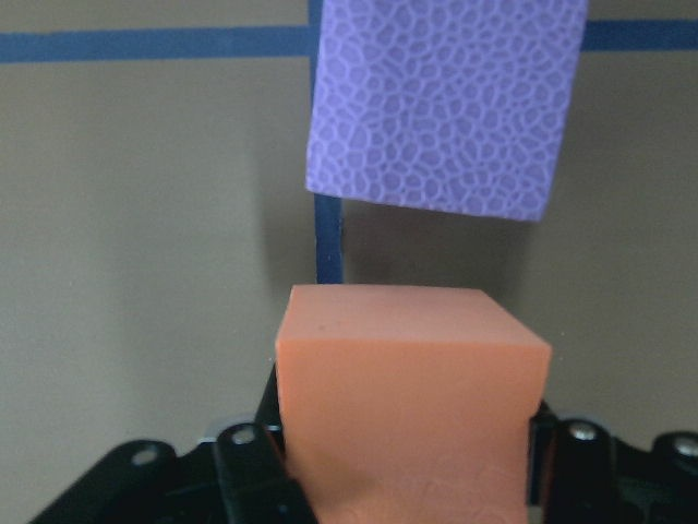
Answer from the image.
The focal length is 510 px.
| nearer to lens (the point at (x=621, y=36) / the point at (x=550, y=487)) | point at (x=550, y=487) |
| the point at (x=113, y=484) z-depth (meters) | 0.093 |
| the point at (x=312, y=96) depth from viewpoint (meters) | 0.178 |
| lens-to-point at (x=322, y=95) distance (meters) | 0.114 |
